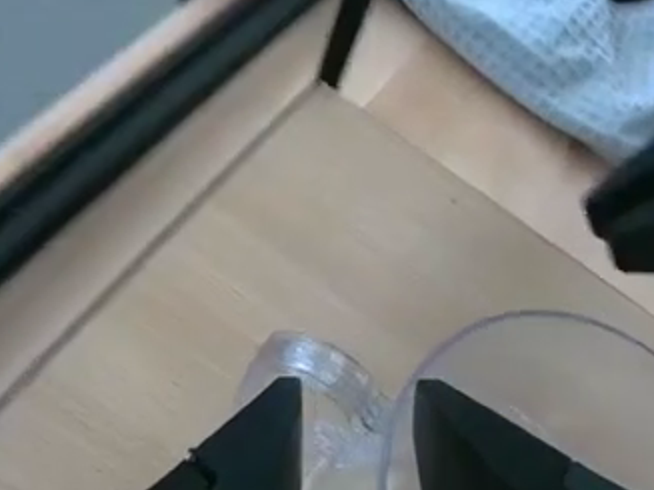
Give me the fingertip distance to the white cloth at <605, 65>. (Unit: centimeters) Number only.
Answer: 27.4
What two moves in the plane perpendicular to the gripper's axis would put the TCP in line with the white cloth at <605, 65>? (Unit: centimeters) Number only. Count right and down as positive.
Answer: (13.5, -5.3)
